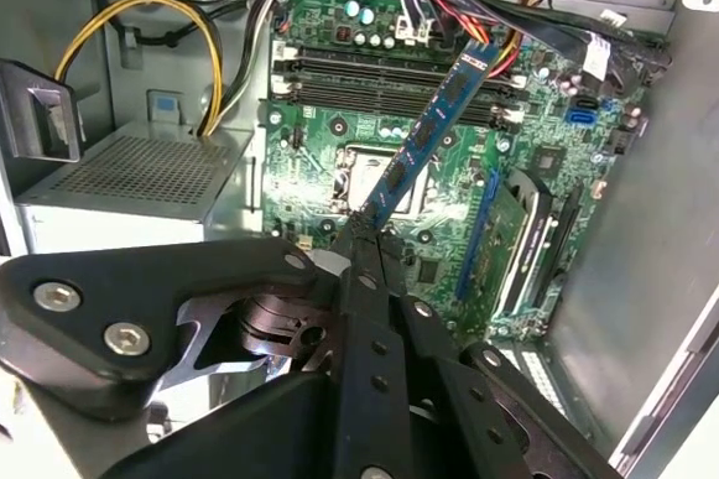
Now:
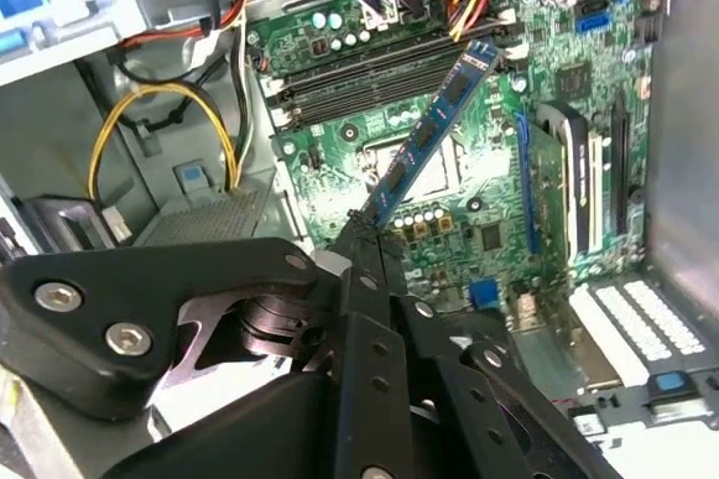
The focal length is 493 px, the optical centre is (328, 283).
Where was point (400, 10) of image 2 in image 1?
[431, 33]
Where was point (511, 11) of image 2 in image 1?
[523, 78]
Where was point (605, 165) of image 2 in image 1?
[546, 243]
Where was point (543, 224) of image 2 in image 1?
[480, 276]
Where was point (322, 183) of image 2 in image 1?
[293, 164]
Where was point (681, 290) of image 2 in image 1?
[565, 371]
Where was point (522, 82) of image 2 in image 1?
[506, 144]
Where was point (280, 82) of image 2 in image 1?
[293, 51]
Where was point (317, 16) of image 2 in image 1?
[352, 4]
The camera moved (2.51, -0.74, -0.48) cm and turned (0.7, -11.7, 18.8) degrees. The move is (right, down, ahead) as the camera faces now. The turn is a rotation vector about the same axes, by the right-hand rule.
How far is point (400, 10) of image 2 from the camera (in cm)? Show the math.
Same point in image 1: (431, 33)
Lens distortion: small
With the camera's turn undone = (431, 33) rotated by (-0.7, 11.7, -18.8) degrees = (448, -9)
Parallax in x = 448 − 400 = 48 px
Pixels from centre = 448 − 328 = 120 px
Depth = (focal length × move right − pixels from centre × move ahead) / parallax = (493 × 2.51 − 120 × (-0.48)) / 48 = (1237.43 − (-57.6)) / 48 = 1295.03 / 48 = 27.0 cm
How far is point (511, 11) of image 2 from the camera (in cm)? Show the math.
Same point in image 1: (523, 78)
Lens distortion: small
With the camera's turn undone = (523, 78) rotated by (-0.7, 11.7, -18.8) degrees = (561, -7)
Parallax in x = 561 − 511 = 50 px
Pixels from centre = 561 − 328 = 233 px
Depth = (focal length × move right − pixels from centre × move ahead) / parallax = (493 × 2.51 − 233 × (-0.48)) / 50 = (1237.43 − (-111.84)) / 50 = 1349.27 / 50 = 27.0 cm
